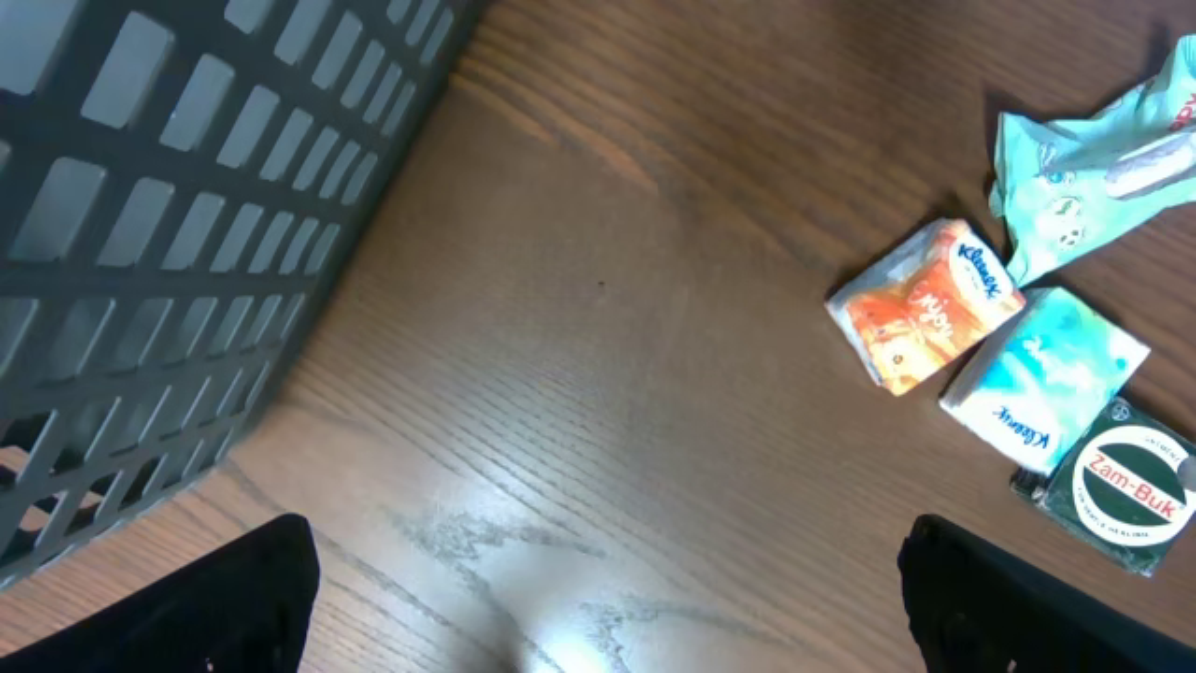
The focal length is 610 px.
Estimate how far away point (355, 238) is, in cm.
31.3
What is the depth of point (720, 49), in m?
0.308
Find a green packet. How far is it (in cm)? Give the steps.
Position in the image: (1118, 496)
Opposite edges: (1077, 534), (1153, 421)
Size in pixels = sqrt((1153 - 1077)**2 + (534 - 421)**2) = 136 px
Actual size ~ 6.2 cm
Distance = focal length * actual size / size in pixels = 610 * 6.2 / 136 = 27.8 cm
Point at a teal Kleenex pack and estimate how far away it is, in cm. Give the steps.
Position in the image: (1049, 371)
Opposite edges: (989, 441), (1095, 313)
Size in pixels = sqrt((1095 - 989)**2 + (441 - 313)**2) = 166 px
Actual size ~ 7.4 cm
Distance = focal length * actual size / size in pixels = 610 * 7.4 / 166 = 27.2 cm
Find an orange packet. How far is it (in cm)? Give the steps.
Position in the image: (931, 298)
Opposite edges: (858, 351), (993, 254)
Size in pixels = sqrt((993 - 858)**2 + (351 - 254)**2) = 166 px
Actual size ~ 7.4 cm
Distance = focal length * actual size / size in pixels = 610 * 7.4 / 166 = 27.2 cm
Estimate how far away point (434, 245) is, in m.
0.319
